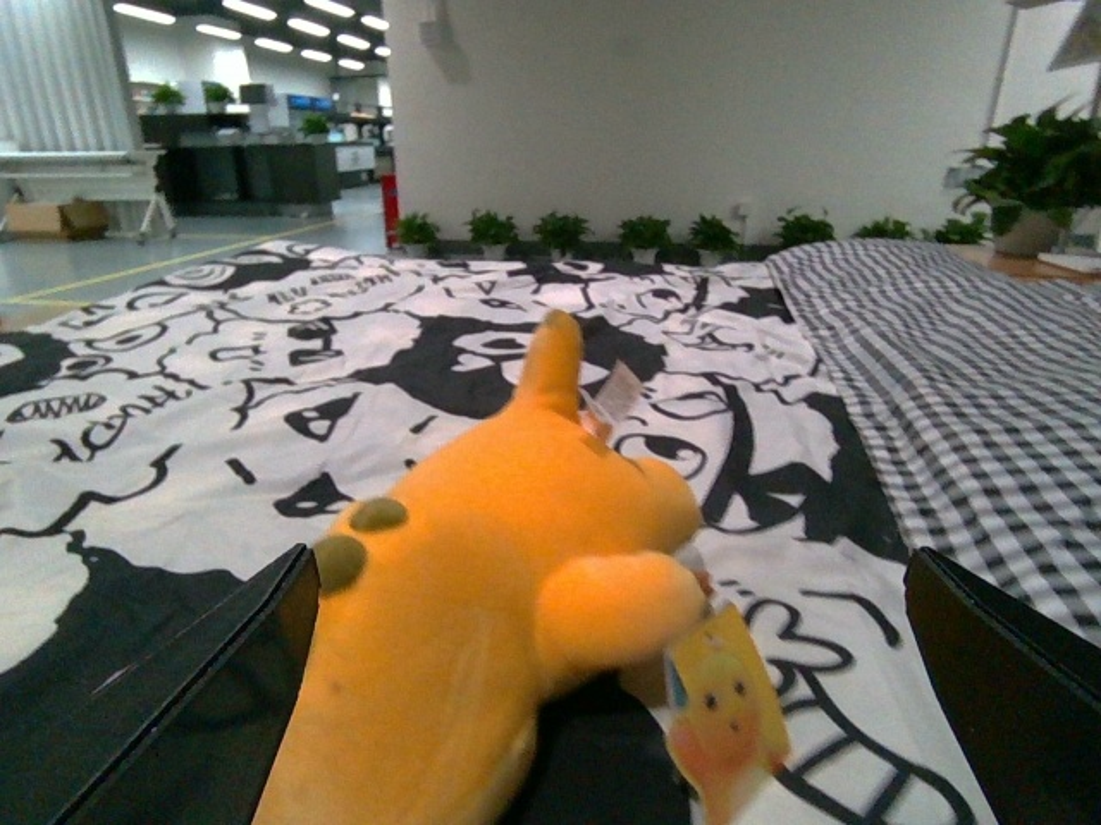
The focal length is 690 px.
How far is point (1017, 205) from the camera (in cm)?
159.6
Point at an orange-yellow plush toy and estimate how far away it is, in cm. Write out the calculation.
Location: (510, 574)
Endpoints: (352, 505), (543, 701)
Size in pixels = sqrt((543 - 352)^2 + (701 - 505)^2) = 274 px
Real size: about 10.5 cm
Depth = focal length * real size / size in pixels = 690 * 10.5 / 274 = 26.4 cm
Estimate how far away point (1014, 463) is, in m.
0.462
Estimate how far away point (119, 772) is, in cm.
6.1
